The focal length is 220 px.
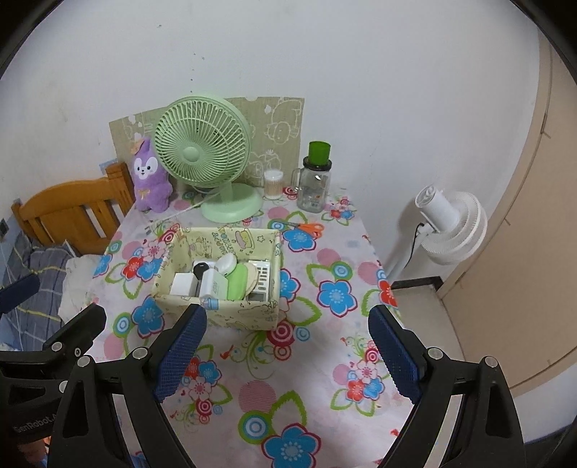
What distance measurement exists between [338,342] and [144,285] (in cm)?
41.3

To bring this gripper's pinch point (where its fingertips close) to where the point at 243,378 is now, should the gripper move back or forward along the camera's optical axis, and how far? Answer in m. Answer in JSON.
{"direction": "forward", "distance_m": 0.176}

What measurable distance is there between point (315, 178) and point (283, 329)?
36.0cm

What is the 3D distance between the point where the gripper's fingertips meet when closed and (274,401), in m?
0.254

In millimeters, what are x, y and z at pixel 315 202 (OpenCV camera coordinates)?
(75, -115, 571)

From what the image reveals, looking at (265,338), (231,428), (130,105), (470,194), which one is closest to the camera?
(231,428)

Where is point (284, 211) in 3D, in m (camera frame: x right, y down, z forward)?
(-0.007, -0.096, 0.601)

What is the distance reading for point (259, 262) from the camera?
1.435 feet

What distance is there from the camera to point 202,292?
339mm

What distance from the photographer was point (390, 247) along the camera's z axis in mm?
965

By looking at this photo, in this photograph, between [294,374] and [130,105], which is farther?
[130,105]

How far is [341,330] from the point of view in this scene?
0.372 meters

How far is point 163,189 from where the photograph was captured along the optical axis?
0.554 metres

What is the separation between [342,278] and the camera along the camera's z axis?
0.452 m

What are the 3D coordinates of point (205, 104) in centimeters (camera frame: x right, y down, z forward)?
(-14.5, -25.4, 31.9)

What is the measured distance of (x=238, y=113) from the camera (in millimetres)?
345

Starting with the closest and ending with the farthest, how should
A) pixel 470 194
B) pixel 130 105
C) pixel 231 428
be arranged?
pixel 231 428 < pixel 130 105 < pixel 470 194

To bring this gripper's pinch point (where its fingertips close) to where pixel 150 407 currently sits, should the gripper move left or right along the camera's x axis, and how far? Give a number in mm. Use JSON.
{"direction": "left", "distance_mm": 43}

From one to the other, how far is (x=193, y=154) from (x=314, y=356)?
426 millimetres

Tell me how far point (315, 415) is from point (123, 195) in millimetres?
809

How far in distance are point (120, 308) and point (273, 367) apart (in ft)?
1.118

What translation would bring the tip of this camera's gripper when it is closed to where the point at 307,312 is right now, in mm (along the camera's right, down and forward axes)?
(36, 85, 266)

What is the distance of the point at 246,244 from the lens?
417mm

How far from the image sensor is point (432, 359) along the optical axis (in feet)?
0.211

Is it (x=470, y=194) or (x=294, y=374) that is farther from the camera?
(x=470, y=194)

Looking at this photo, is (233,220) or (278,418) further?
(233,220)

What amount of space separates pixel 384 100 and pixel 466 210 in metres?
0.453
